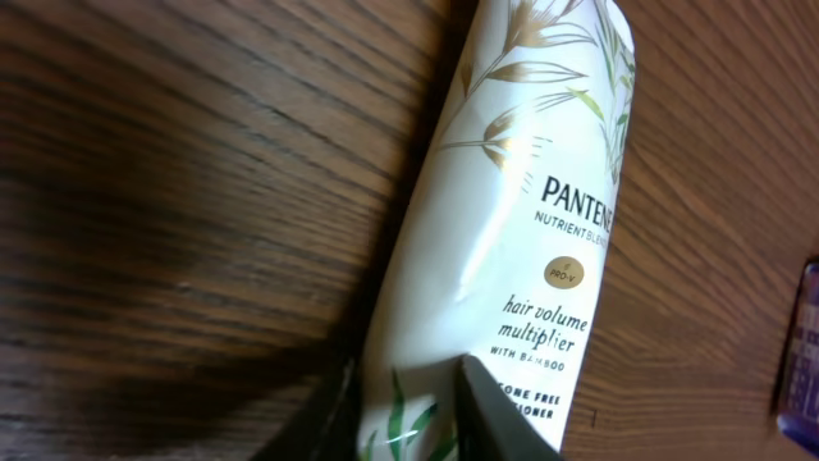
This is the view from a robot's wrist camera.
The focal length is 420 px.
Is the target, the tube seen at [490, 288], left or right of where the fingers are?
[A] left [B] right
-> [B]
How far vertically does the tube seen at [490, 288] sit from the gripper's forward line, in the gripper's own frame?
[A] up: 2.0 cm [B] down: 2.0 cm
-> [A]
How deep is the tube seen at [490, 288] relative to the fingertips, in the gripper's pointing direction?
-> 0.7 cm.
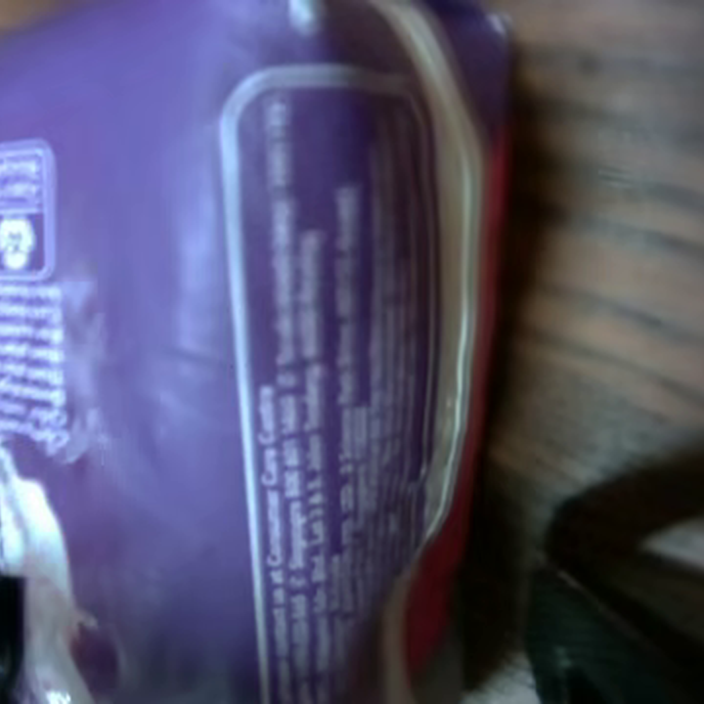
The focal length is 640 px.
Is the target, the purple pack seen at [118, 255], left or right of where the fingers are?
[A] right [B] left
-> [B]
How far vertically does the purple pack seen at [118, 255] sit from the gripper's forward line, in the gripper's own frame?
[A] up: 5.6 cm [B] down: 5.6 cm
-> [A]
